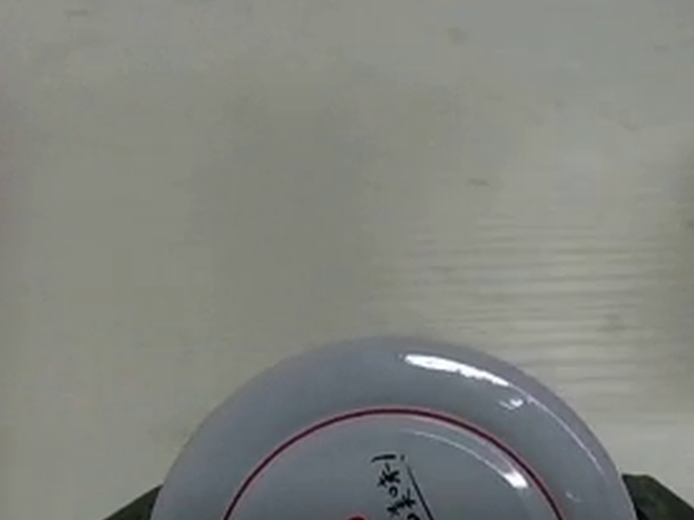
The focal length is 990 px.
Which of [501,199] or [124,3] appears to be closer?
[501,199]

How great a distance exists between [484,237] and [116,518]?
148mm

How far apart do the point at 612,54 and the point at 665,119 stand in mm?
22

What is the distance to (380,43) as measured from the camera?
10.64 inches

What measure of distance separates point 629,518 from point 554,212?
14.9 cm

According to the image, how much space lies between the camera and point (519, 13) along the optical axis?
0.266m

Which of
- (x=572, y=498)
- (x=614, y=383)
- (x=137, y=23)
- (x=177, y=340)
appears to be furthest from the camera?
(x=137, y=23)

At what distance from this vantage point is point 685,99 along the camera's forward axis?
0.832 feet

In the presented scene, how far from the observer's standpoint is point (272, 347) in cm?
25.6

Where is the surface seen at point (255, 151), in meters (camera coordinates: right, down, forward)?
(-0.024, -0.028, 0.269)

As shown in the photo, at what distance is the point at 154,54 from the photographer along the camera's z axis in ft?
0.918

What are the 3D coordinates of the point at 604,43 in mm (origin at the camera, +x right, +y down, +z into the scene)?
(67, -56, 261)

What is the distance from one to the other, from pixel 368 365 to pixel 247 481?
0.063 ft

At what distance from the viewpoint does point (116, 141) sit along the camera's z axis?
0.904ft

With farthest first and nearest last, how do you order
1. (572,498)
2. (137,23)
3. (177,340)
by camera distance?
(137,23) > (177,340) > (572,498)

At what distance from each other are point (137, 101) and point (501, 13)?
100 mm

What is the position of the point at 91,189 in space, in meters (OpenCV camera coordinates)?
(-0.067, -0.018, 0.274)

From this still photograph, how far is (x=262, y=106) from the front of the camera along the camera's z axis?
27.1cm

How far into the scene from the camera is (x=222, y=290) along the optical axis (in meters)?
0.261

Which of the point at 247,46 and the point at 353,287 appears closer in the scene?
the point at 353,287

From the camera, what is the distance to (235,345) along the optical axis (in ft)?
0.844

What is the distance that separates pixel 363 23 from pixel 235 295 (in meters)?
0.080

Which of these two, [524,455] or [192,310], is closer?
[524,455]
